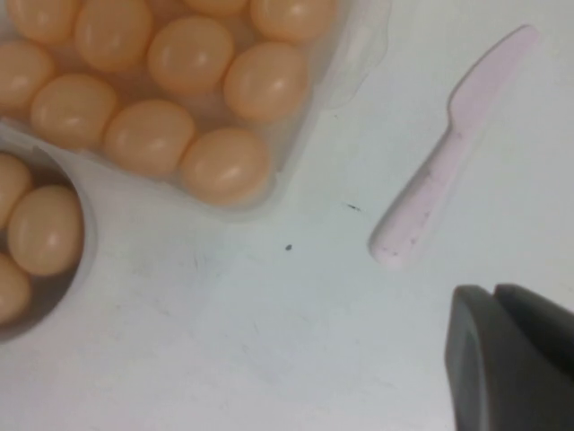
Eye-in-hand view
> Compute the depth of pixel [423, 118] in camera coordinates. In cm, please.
roughly 34.0 cm
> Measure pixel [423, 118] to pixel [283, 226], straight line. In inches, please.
roughly 4.4 in
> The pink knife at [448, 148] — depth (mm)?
roughly 337 mm
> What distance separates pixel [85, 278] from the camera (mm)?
roughly 340 mm
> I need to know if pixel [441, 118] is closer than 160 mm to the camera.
no
